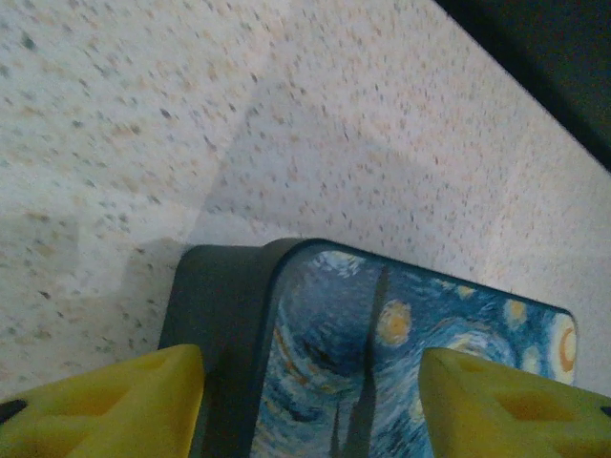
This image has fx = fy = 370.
Q: Is it the case that point (84,382) is closer to the camera than point (542,219)? (Y/N)
A: Y.
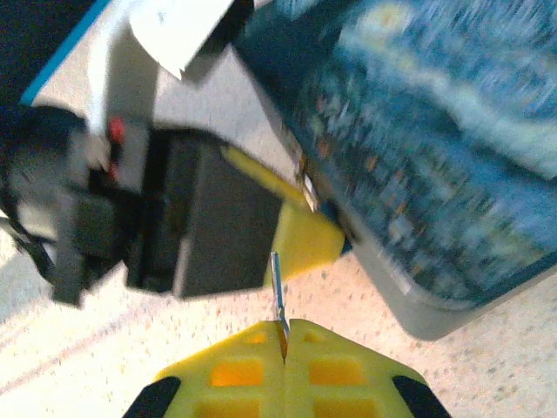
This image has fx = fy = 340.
Q: Is it the case that point (28,391) is closer to the camera than point (338,67)? (Y/N)
A: N.
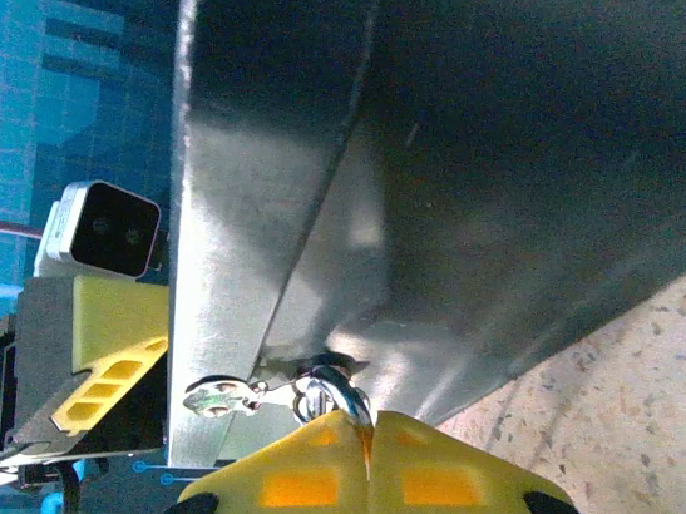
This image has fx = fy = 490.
Q: Is it the case that point (591,337) is closer to the camera than point (483,489)? (Y/N)
A: N.
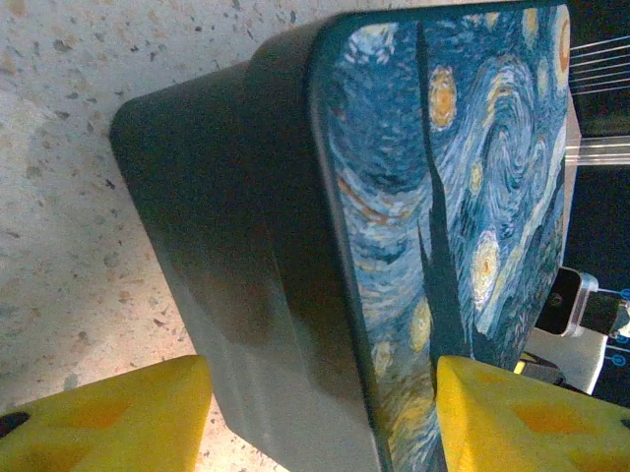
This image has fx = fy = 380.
Q: Is it the case that point (78,173) is closer to the camera than point (408,207)? (Y/N)
A: N.
